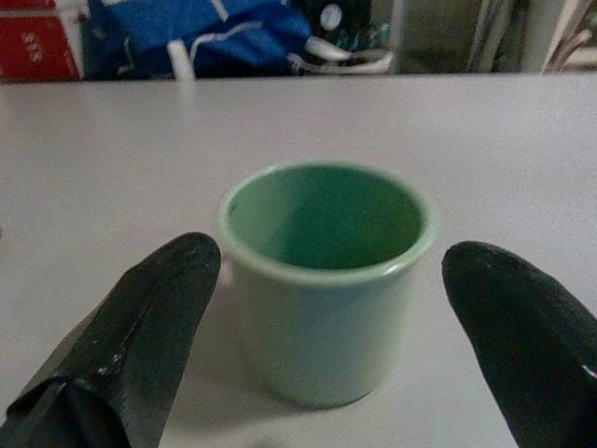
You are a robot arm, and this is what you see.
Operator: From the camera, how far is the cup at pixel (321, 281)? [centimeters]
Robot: 12.0 centimeters
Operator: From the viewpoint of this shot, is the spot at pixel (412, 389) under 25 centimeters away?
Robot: yes
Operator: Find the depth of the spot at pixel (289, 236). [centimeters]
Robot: 20.1 centimeters
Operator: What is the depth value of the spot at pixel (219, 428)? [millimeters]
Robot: 162 millimeters
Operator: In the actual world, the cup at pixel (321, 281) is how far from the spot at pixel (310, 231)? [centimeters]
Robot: 8.4 centimeters
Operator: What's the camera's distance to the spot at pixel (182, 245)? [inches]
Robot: 3.5 inches
